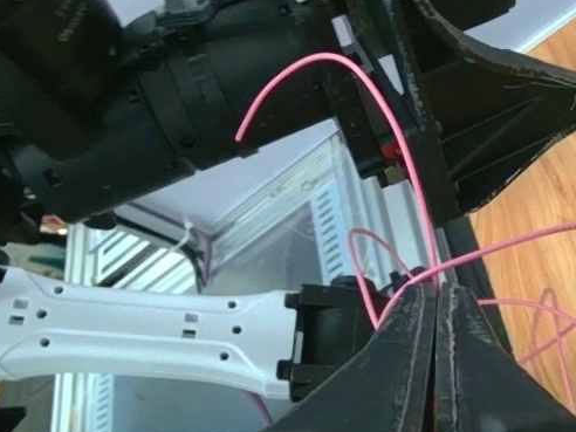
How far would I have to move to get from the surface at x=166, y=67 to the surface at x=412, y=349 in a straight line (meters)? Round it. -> As the crow flies, the surface at x=166, y=67 to the surface at x=412, y=349 is 0.18 m.
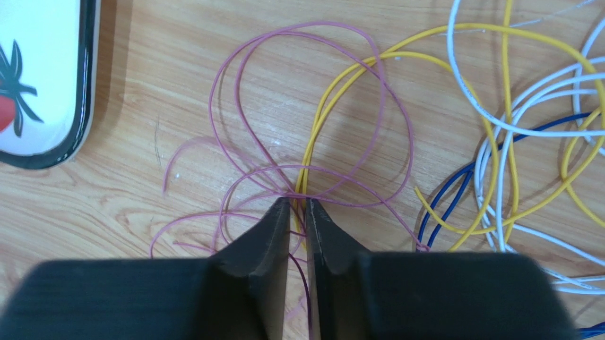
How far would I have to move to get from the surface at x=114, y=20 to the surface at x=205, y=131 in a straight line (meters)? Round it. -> As the crow flies, the surface at x=114, y=20 to the surface at x=205, y=131 is 0.07 m.
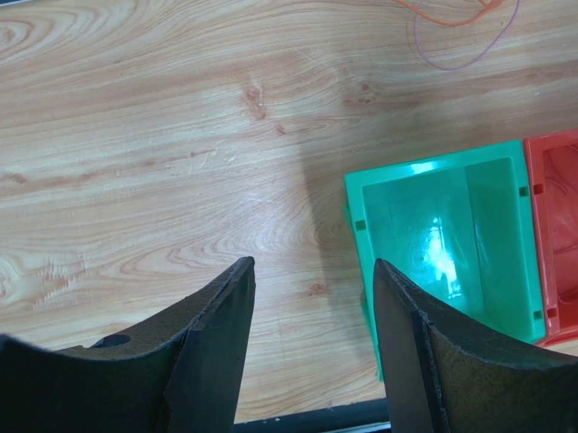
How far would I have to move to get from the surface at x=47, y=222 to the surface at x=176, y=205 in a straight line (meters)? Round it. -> As the crow flies, the surface at x=47, y=222 to the surface at x=176, y=205 is 0.11 m.
